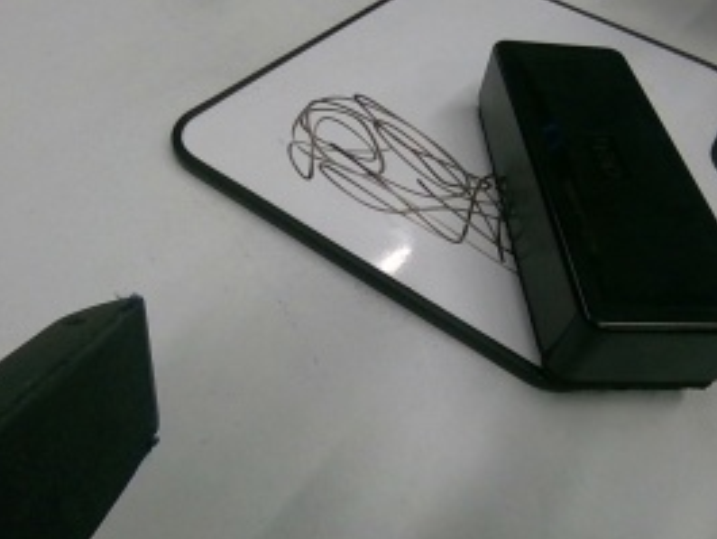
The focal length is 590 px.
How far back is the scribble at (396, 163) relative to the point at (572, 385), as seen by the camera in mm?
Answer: 53
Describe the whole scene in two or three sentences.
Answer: A small whiteboard with a black border and rounded corners lies on a pale surface, with a dark, looping scribble drawn on it. A black block that looks like an eraser rests on the board at the right, next to the scribble. A dark gripper finger pokes in from the lower left.
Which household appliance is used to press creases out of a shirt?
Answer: An iron
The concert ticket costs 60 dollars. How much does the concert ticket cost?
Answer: The concert ticket costs 60 dollars.
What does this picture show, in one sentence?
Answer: It shows a black, block-shaped eraser resting on a scribbled-on whiteboard, with a dark gripper finger nearby.
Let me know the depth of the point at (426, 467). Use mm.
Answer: 139
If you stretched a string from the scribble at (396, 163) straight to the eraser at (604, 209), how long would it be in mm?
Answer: 76
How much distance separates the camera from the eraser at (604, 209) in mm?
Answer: 153
